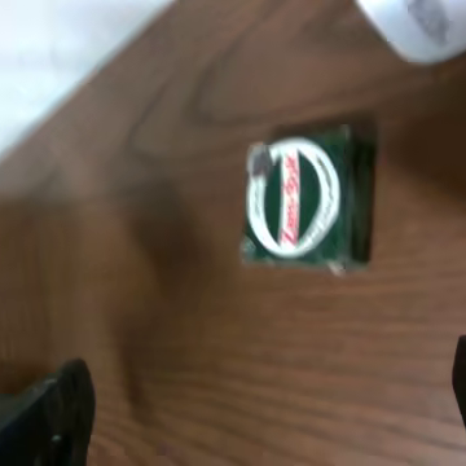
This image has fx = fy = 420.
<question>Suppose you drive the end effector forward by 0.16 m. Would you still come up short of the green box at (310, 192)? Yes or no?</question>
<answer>No.</answer>
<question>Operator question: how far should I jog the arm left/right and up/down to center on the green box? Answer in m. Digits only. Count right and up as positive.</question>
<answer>(+0.023, +0.006)</answer>
